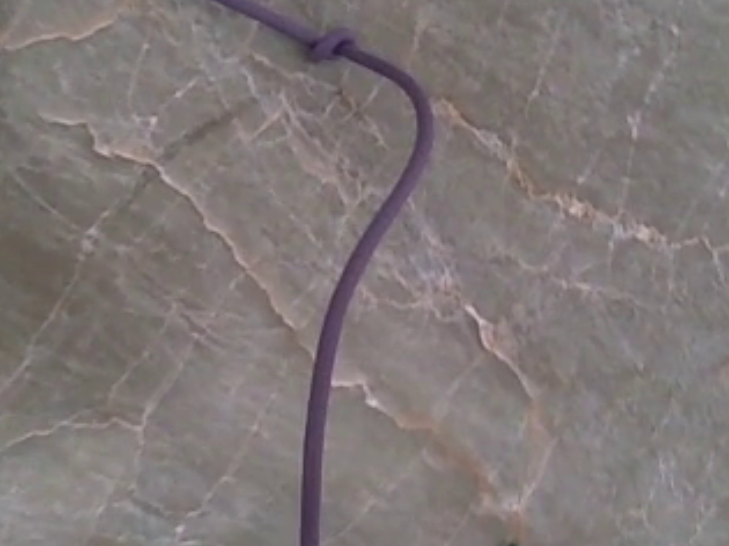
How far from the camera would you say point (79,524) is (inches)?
4.9 in
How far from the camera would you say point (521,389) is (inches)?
6.2 in
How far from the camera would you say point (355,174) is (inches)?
5.2 in
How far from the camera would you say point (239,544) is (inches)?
5.4 in
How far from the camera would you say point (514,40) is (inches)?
5.5 in
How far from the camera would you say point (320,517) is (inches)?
5.6 in
